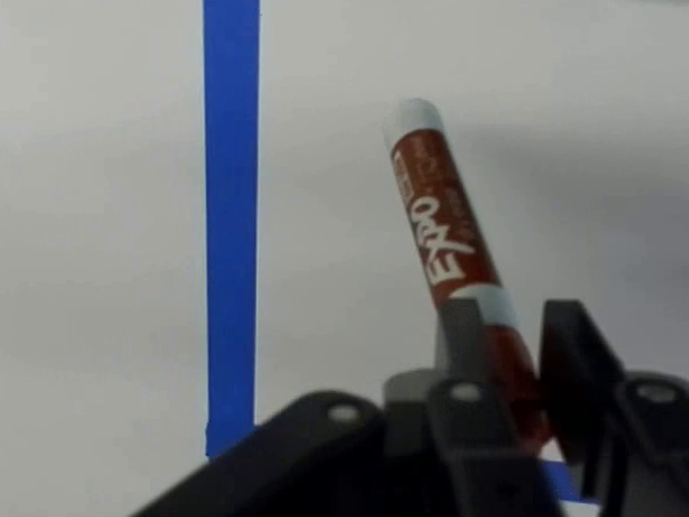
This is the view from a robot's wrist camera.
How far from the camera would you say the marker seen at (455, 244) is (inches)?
Approximately 7.7 in.
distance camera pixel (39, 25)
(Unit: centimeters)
Approximately 36.3 cm.
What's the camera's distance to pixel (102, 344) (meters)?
Approximately 0.430 m.
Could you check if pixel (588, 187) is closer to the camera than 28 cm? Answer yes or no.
No.
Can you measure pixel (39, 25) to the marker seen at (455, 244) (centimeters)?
Approximately 24.7 cm.
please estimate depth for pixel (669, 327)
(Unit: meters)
Approximately 0.384 m.
